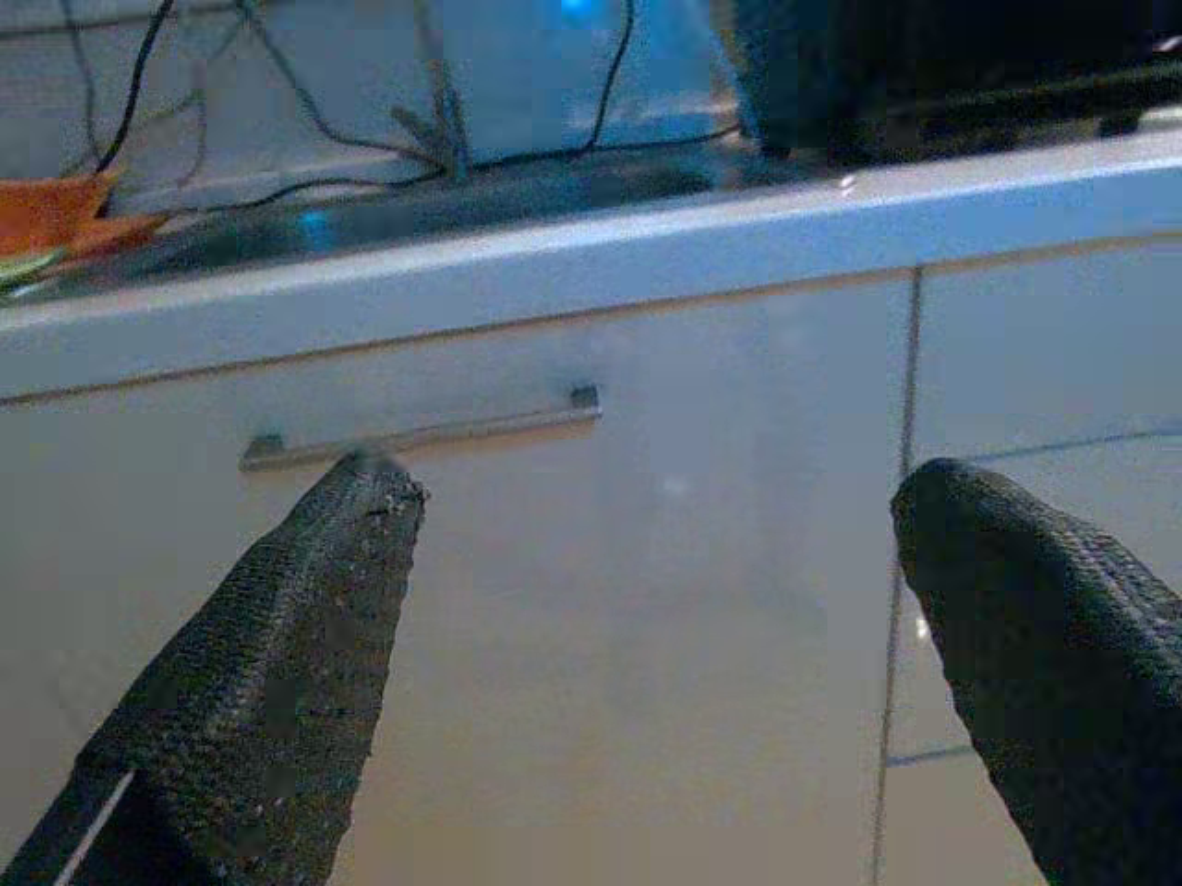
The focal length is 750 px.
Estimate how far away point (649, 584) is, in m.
0.474
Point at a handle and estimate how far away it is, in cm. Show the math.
Position in the image: (268, 453)
Edges: (242, 457), (598, 402)
Size in the image = √((598 − 242)² + (457 − 402)²) = 360 px
True size ≈ 19.4 cm
Distance from the camera = focal length × true size ÷ size in the image = 750 × 19.4 ÷ 360 = 40.4 cm
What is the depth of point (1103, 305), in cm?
41.8
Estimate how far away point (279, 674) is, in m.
0.065
